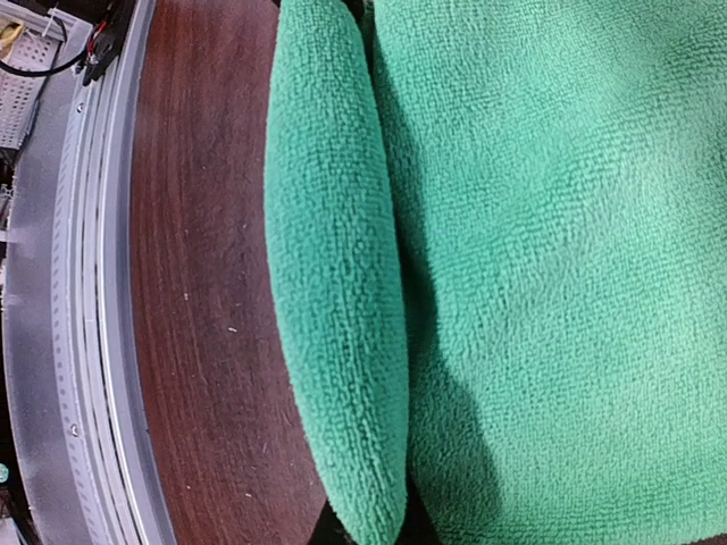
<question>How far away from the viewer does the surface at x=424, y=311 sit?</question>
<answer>Somewhere near 8.2 centimetres.</answer>
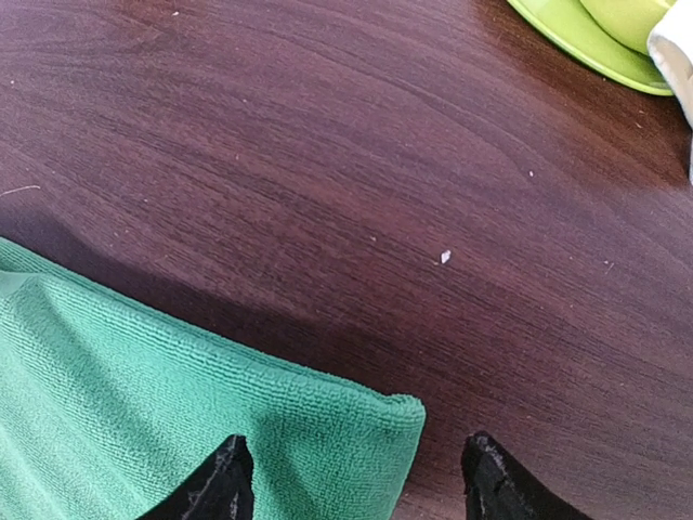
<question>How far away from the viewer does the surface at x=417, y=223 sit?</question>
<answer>Somewhere near 13.4 centimetres.</answer>
